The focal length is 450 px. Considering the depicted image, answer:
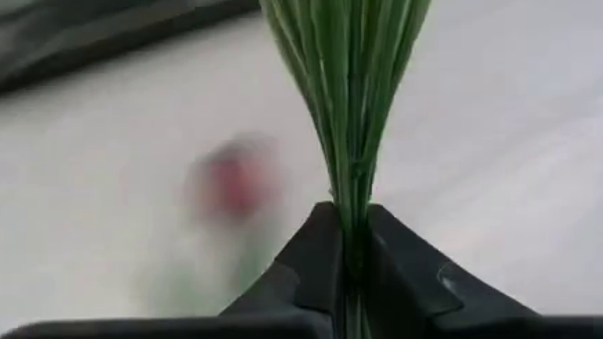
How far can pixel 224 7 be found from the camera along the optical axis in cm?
36.1

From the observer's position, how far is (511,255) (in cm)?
26.7

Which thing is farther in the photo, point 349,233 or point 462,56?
point 462,56

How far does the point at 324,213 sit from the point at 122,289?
0.592 feet

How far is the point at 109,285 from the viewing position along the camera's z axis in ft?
0.79

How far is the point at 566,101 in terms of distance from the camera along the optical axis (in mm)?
341

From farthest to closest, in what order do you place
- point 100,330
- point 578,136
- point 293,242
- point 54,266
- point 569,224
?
point 578,136, point 569,224, point 54,266, point 293,242, point 100,330

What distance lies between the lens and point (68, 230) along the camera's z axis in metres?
0.26

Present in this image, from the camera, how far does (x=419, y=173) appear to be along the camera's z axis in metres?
0.29

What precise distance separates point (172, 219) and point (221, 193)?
33 millimetres

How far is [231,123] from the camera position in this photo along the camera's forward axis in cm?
30.7

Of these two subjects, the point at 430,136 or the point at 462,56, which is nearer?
the point at 430,136

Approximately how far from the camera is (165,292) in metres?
0.24

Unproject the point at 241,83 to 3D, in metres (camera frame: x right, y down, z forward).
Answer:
(-0.044, -0.063, 0.328)

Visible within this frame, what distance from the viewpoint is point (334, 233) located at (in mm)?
88

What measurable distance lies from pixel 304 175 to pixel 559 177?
6.85 inches

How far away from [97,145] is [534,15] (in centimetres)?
38.2

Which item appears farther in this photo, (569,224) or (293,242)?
(569,224)

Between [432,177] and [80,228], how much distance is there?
0.22 meters

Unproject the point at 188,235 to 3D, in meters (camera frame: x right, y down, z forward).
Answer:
(-0.065, 0.038, 0.260)

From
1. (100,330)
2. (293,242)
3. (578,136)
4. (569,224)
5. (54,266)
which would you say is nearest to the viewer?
(100,330)

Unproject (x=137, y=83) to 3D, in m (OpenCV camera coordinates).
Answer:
(-0.118, -0.062, 0.321)

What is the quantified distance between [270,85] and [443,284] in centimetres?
27.8
